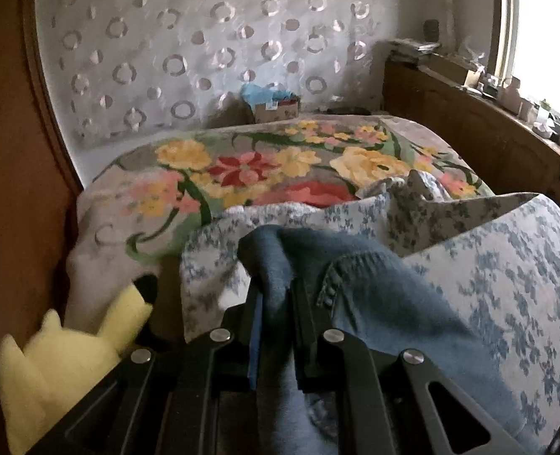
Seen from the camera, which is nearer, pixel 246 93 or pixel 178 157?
pixel 178 157

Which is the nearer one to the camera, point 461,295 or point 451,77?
point 461,295

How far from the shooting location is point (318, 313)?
0.099m

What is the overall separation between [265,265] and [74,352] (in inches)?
11.96

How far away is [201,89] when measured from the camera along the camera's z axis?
1477mm

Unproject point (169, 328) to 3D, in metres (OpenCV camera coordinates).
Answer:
(-0.182, 0.169, 0.376)

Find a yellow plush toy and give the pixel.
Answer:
(70, 356)

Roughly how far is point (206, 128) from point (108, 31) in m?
1.013

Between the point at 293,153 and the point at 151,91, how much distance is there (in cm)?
116.5

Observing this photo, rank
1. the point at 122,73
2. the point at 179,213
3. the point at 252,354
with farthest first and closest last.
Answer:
the point at 122,73, the point at 179,213, the point at 252,354

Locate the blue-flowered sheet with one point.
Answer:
(527, 277)

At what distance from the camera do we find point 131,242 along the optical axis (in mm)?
508

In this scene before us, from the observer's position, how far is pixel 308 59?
154.4 centimetres

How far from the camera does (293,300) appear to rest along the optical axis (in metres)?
0.106

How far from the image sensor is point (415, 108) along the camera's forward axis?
1601 millimetres

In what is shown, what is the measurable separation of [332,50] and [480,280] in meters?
1.871

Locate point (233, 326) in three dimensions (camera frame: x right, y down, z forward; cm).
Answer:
(-1.7, 3.7, 9.1)

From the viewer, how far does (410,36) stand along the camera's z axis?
1530 millimetres

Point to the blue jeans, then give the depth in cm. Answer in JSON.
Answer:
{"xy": [376, 302], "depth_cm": 12.9}

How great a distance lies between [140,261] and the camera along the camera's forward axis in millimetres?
474
